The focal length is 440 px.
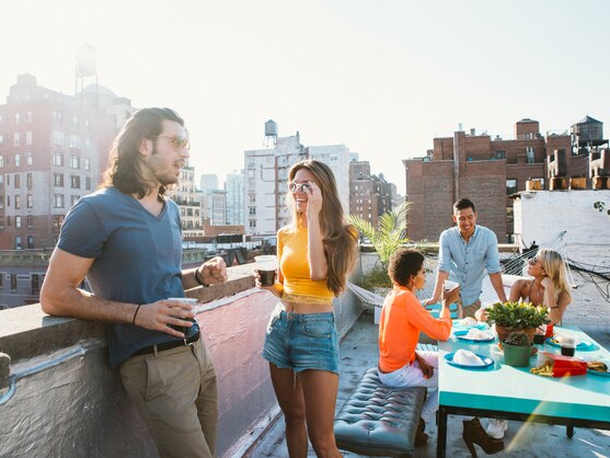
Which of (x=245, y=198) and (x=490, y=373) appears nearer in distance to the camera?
(x=490, y=373)

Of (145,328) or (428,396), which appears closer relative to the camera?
(145,328)

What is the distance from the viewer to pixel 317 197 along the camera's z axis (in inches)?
91.0

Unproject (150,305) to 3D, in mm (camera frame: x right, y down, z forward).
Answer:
(-530, 262, 1507)

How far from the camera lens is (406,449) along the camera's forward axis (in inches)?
92.1

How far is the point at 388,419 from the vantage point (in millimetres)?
2602

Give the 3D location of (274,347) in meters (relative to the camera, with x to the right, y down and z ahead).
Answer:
(-0.17, 0.65, 2.38)

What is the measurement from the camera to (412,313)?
323 centimetres

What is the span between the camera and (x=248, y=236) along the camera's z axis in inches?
2526

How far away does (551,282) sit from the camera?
4.34 m

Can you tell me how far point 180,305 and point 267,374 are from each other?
7.92 ft

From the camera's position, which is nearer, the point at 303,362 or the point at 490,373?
the point at 303,362

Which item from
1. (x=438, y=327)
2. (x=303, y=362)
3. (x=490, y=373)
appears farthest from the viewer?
(x=438, y=327)

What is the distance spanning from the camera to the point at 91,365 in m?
1.71

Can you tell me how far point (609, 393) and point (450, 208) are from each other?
40293 millimetres

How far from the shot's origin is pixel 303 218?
8.23ft

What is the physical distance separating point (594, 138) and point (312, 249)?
1983 inches

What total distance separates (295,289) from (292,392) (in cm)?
56

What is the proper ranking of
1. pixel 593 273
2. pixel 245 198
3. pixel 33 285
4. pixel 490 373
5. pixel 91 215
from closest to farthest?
pixel 91 215
pixel 490 373
pixel 593 273
pixel 33 285
pixel 245 198

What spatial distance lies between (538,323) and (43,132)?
62929 mm

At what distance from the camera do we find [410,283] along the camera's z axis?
3.35 meters

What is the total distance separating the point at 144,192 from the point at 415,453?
2.89 m

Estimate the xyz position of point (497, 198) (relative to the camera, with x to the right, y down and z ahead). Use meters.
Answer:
(17.63, -2.75, 40.00)
